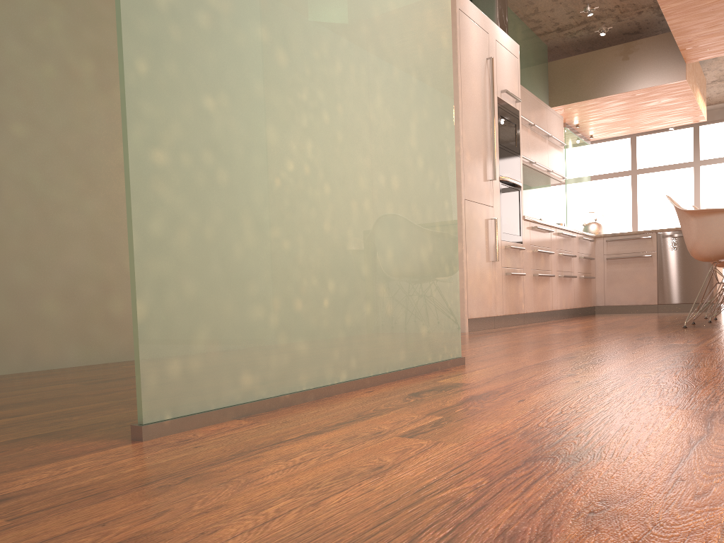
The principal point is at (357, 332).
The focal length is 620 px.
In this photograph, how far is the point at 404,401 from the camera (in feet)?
4.68

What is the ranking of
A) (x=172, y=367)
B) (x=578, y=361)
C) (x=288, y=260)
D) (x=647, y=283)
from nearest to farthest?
1. (x=172, y=367)
2. (x=288, y=260)
3. (x=578, y=361)
4. (x=647, y=283)

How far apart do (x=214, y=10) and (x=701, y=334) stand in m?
2.92

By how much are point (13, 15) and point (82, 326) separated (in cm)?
126

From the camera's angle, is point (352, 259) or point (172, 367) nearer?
point (172, 367)

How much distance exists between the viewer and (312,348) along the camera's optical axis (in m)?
1.50

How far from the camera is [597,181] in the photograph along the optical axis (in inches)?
467

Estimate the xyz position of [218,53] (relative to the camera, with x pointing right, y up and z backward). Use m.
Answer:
(-0.28, 0.56, -1.25)

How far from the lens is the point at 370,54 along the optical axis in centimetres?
171

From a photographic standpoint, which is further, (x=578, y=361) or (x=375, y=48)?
(x=578, y=361)

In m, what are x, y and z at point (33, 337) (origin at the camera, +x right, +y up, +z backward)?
(-1.31, -0.02, -2.53)

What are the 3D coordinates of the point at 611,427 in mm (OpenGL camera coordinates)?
(434, -163, -1065)

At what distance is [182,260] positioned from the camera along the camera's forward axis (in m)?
1.18

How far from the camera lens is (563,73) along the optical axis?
784cm

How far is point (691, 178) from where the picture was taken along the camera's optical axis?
11.0 m

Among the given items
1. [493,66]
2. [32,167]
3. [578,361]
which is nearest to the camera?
[578,361]

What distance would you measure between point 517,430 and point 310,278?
2.11 ft

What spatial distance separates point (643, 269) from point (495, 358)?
5.18 m

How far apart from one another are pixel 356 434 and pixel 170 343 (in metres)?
0.38

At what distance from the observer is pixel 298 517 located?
0.67m

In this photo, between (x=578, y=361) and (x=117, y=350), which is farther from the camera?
(x=117, y=350)

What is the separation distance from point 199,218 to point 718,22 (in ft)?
22.0

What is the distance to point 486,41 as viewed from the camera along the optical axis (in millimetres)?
4538
